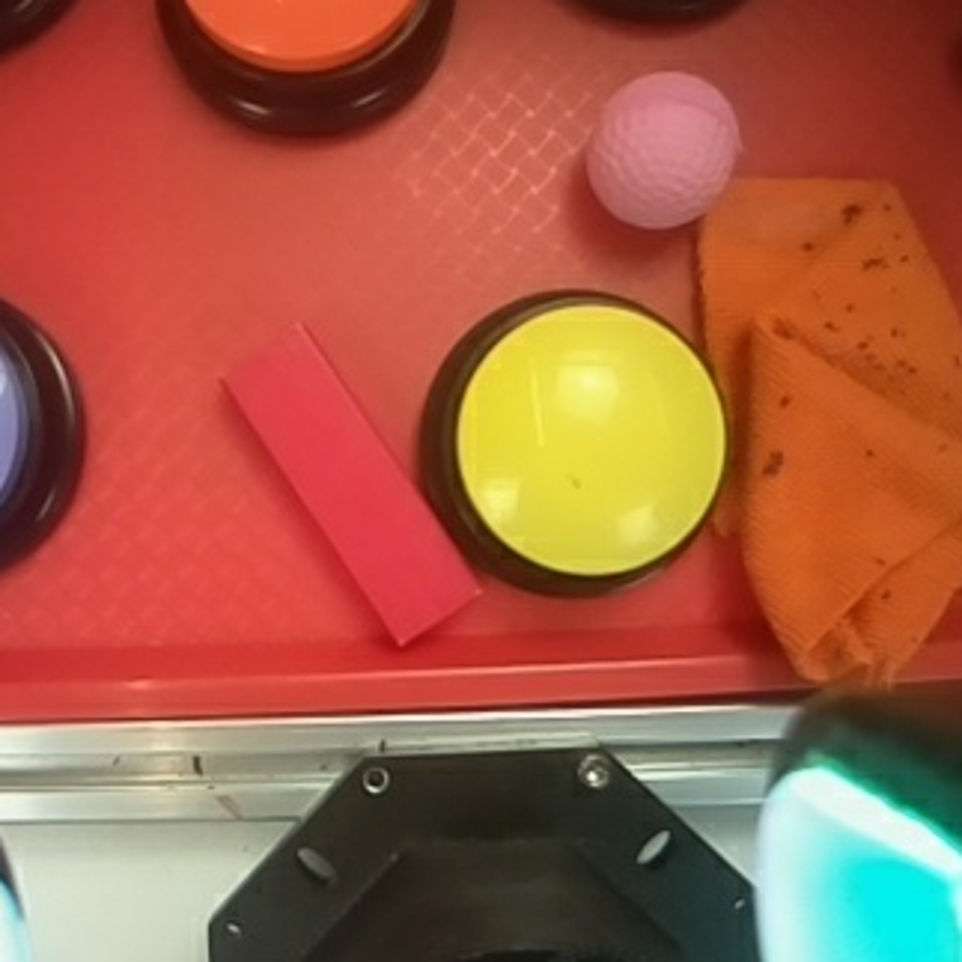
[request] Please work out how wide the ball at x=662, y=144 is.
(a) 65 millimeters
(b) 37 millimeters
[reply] b
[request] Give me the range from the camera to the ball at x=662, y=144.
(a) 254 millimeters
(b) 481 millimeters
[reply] a
